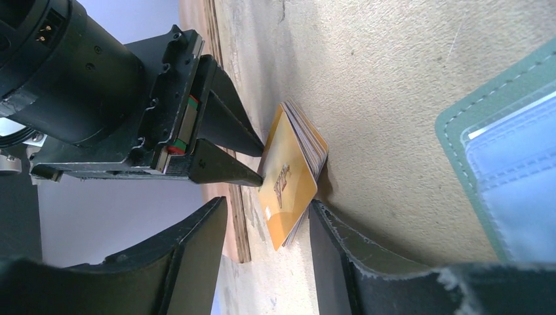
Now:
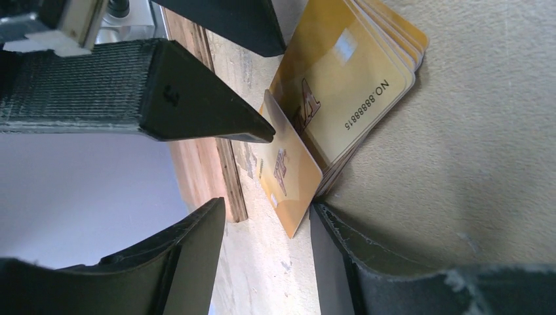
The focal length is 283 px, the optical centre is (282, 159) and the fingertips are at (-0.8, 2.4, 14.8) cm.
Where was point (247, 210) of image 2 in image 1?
[250, 254]
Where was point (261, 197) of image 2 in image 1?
[259, 243]
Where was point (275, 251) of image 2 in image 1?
[267, 289]
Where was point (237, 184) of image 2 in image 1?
[244, 231]
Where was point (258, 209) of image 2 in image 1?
[257, 252]
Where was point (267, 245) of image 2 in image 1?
[262, 284]
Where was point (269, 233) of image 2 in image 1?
[263, 273]
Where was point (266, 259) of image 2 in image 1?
[262, 297]
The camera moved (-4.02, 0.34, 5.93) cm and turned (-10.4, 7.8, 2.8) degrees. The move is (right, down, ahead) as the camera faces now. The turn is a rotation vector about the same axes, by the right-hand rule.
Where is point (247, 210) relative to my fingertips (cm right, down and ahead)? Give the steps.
In image 1: (250, 254)
Lens distortion: small
With the camera's turn undone = (250, 254) rotated by (10.4, -7.8, -2.8) degrees = (216, 203)
Shift in x = 216 - 247 = -31 px
Pixels from centre = 216 - 282 = -66 px
Depth = (focal length * move right - pixels from centre * move ahead) / shift = (283 * (-4.02) - (-66) * 5.93) / (-31) = (-1137.66 - (-391.38)) / (-31) = -746.28 / (-31) = 24.1 cm
Right of the camera = (x - centre x) * depth / focal length = (247 - 282) * 24.1 / 283 = -3.0 cm
Down from the camera = (y - centre y) * depth / focal length = (210 - 159) * 24.1 / 283 = 4.3 cm
Offset = (right, down, depth) - fingertips = (-3.0, 4.3, 24.1) - (-0.8, 2.4, 14.8) = (-2.2, 1.9, 9.3) cm
Between the fingers? no
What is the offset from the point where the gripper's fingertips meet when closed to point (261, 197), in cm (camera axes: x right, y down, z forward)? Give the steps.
In image 1: (259, 243)
Lens distortion: small
With the camera's turn undone = (259, 243) rotated by (10.4, -7.8, -2.8) degrees = (224, 192)
Shift in x = 224 - 261 = -37 px
Pixels from centre = 224 - 282 = -58 px
Depth = (focal length * move right - pixels from centre * move ahead) / shift = (283 * (-4.02) - (-58) * 5.93) / (-37) = (-1137.66 - (-343.94)) / (-37) = -793.72 / (-37) = 21.5 cm
Right of the camera = (x - centre x) * depth / focal length = (261 - 282) * 21.5 / 283 = -1.6 cm
Down from the camera = (y - centre y) * depth / focal length = (197 - 159) * 21.5 / 283 = 2.9 cm
Offset = (right, down, depth) - fingertips = (-1.6, 2.9, 21.5) - (-0.8, 2.4, 14.8) = (-0.8, 0.5, 6.7) cm
Between the fingers? no
